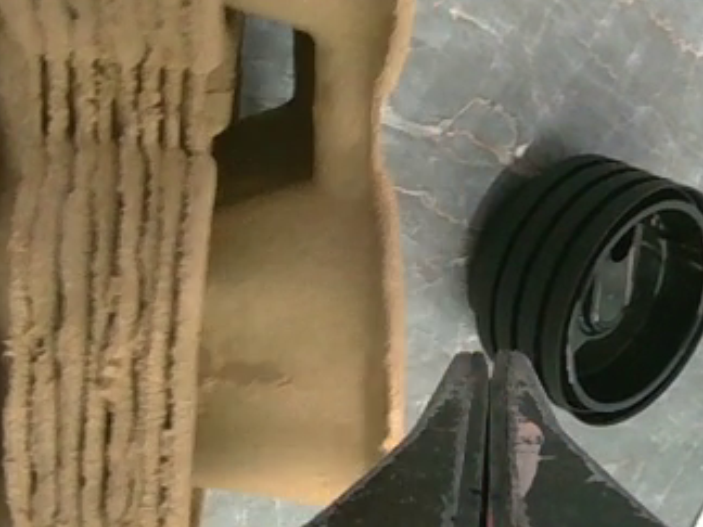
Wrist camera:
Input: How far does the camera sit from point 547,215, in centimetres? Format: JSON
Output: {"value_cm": 30.7}
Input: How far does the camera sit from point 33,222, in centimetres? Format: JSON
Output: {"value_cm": 15.6}
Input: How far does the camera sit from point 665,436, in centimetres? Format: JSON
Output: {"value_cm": 48.1}
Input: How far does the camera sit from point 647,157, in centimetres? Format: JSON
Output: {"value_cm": 37.0}
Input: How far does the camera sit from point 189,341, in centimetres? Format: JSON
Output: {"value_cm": 15.9}
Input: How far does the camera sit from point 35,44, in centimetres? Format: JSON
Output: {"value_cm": 14.9}
